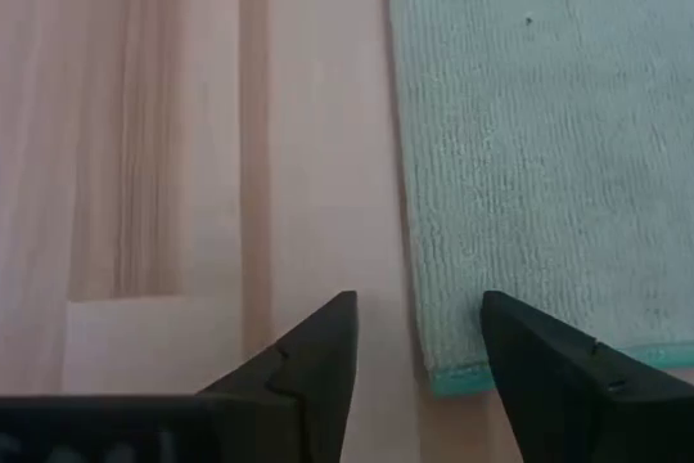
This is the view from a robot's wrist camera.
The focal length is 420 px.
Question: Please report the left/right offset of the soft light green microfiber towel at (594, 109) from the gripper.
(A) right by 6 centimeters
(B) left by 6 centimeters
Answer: A

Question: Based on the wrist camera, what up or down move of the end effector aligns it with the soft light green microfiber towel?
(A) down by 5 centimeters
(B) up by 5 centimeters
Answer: B

